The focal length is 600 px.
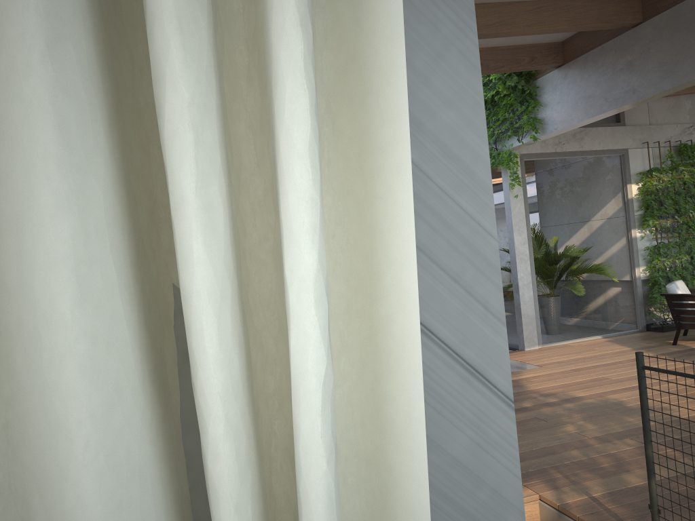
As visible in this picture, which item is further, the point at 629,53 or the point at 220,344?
the point at 629,53

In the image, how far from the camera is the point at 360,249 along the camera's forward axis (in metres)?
0.65

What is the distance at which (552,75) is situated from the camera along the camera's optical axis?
6.99 m

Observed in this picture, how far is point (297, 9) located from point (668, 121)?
9.87m

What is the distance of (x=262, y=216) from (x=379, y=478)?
310 mm

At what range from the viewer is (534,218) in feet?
27.1

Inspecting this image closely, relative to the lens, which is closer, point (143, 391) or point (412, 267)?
point (143, 391)

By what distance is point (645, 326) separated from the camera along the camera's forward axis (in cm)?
870

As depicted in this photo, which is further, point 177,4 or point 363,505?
point 363,505

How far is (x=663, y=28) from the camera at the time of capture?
545cm

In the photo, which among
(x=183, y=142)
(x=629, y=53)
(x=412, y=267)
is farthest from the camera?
(x=629, y=53)

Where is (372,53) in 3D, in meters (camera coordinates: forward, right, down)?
(0.62, 0.03, -0.21)

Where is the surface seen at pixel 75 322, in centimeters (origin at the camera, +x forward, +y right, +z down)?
(49, -22, 5)

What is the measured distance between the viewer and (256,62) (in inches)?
24.8

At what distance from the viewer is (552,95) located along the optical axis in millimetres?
7024

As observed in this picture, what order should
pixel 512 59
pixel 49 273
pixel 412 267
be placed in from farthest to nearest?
pixel 512 59 → pixel 412 267 → pixel 49 273

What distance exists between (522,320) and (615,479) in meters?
4.62

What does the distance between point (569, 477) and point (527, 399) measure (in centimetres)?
193

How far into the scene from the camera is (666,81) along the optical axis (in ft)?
18.0

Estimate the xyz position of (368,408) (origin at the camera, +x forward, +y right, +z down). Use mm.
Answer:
(655, 23, 161)

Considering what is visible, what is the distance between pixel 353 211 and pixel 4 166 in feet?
1.08

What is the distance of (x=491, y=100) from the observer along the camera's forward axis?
803cm

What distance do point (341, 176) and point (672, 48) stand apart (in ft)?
19.1
